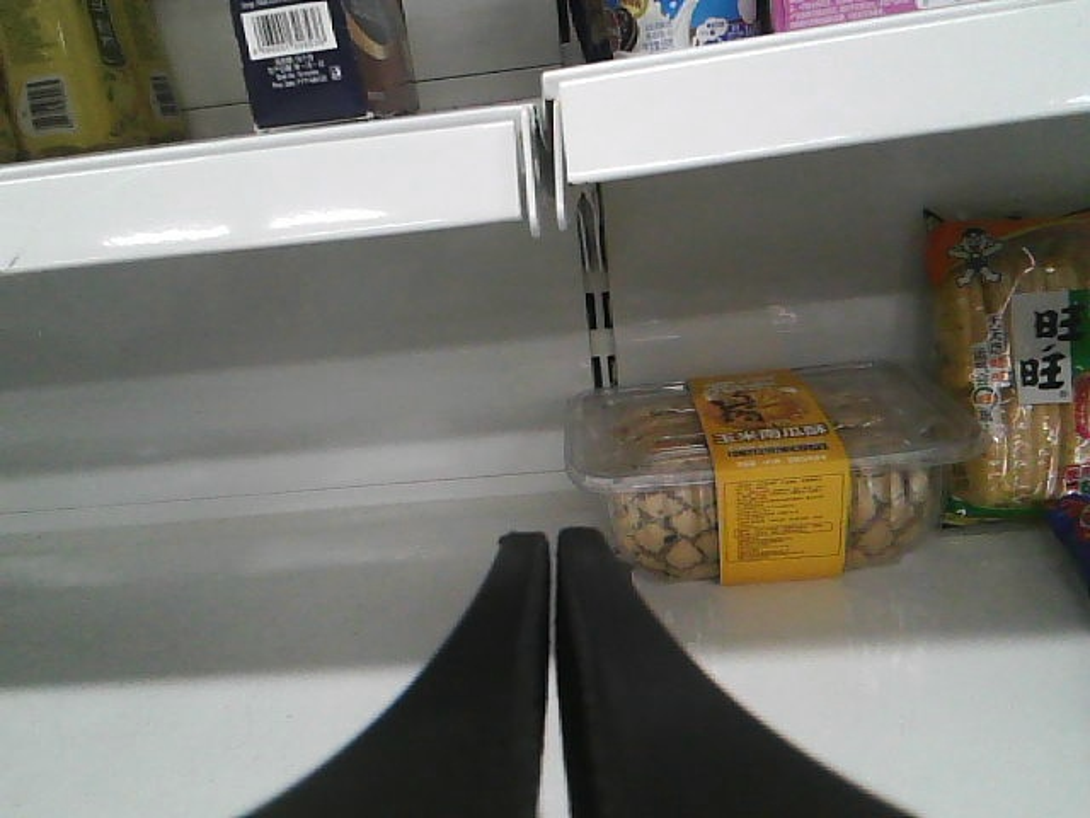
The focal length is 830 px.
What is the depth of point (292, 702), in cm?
47.1
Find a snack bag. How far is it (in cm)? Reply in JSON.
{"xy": [1015, 367], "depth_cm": 52.9}
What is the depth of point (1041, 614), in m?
0.46
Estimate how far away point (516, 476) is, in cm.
66.9
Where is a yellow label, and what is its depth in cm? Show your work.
Position in the image: (777, 469)
Opposite edges: (715, 485), (848, 464)
Size in the image = √((848 − 715)² + (485 − 464)²) = 135 px
Real size ≈ 7.3 cm
Depth = focal length × real size ÷ size in the image = 830 × 7.3 ÷ 135 = 44.9 cm
